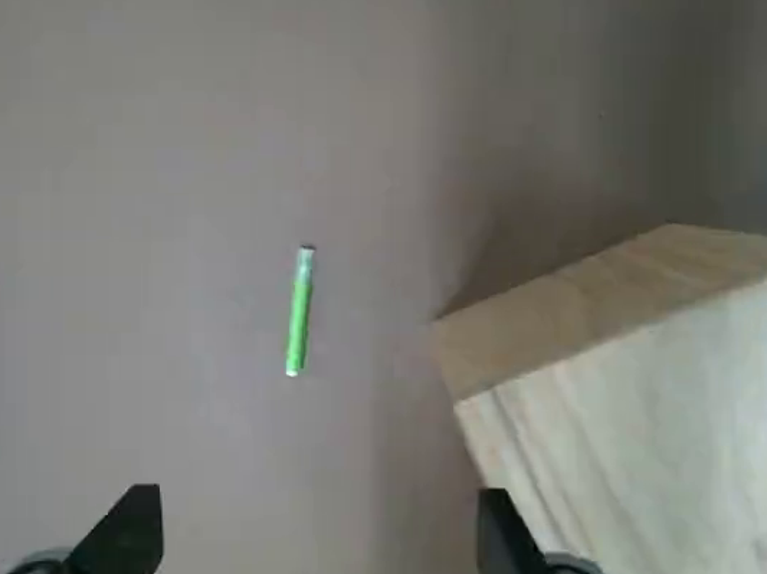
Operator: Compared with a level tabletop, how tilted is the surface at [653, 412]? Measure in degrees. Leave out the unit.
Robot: 2
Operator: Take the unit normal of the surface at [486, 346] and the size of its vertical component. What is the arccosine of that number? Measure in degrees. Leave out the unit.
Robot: 90
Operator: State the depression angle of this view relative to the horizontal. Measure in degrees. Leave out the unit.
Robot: 80
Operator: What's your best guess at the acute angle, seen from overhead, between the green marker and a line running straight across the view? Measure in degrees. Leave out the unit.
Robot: 82
